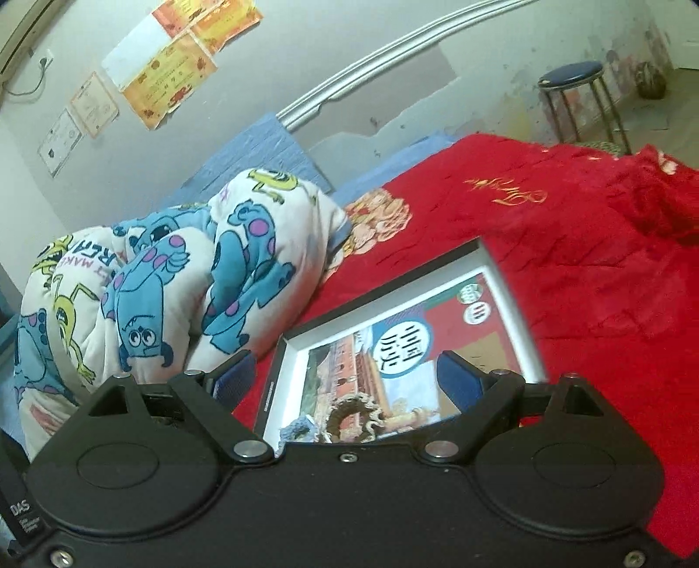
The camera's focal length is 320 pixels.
Based on this photo, what's the distance between point (327, 39) and point (453, 6)? Answer in m.
Answer:
Just about 0.581 m.
Determine whether point (230, 333) or point (608, 384) is closer to the camera.
Answer:
Point (608, 384) is closer to the camera.
Distance from camera to point (327, 39): does it exceed 1.6 m? Write 1 for yes and 0 for no.
Answer:
0
